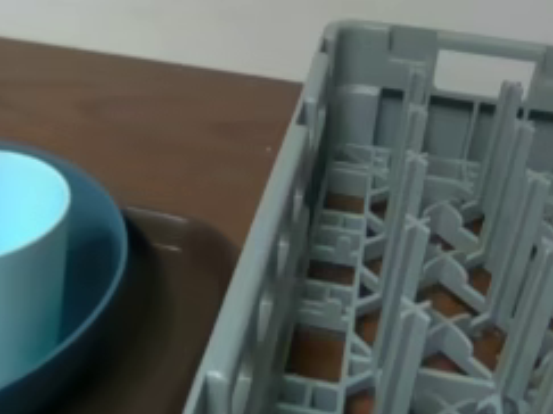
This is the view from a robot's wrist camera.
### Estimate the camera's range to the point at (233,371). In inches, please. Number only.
8.1

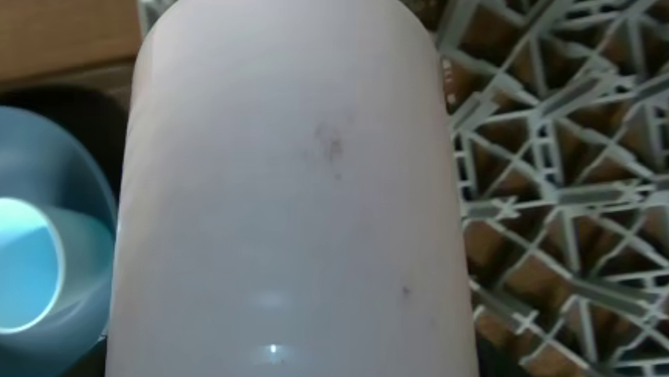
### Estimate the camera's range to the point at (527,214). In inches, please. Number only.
12.5

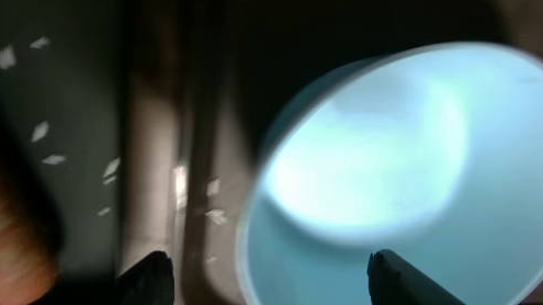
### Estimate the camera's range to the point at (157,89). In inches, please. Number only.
5.0

